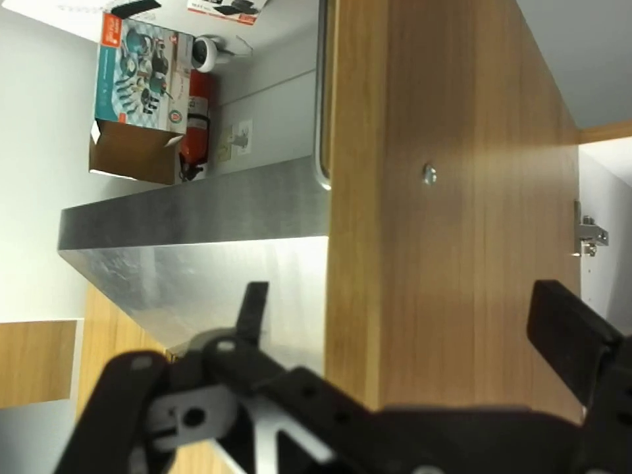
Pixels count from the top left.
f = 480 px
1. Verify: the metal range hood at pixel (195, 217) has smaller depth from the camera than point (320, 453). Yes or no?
No
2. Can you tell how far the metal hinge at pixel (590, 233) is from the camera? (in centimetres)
About 52.3 centimetres
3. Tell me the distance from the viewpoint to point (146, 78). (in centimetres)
About 129.7 centimetres
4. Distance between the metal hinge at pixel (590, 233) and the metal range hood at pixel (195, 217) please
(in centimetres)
About 43.6 centimetres
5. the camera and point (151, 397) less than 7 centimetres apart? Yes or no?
No
